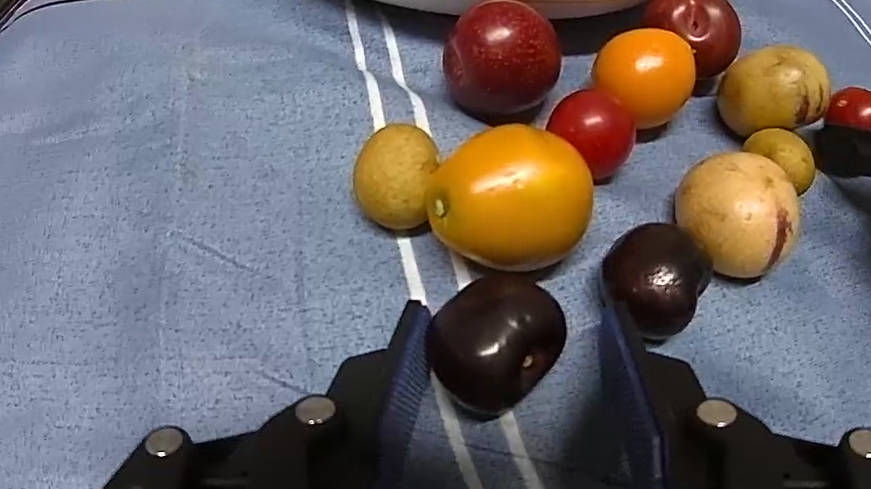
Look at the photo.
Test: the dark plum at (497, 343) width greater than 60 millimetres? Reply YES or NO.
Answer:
NO
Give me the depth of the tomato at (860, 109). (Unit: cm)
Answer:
Roughly 16.9 centimetres from the viewpoint.
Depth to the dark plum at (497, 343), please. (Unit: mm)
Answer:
Roughly 106 millimetres from the viewpoint.
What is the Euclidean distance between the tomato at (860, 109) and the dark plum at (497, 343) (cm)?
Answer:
The distance is about 16.5 centimetres.
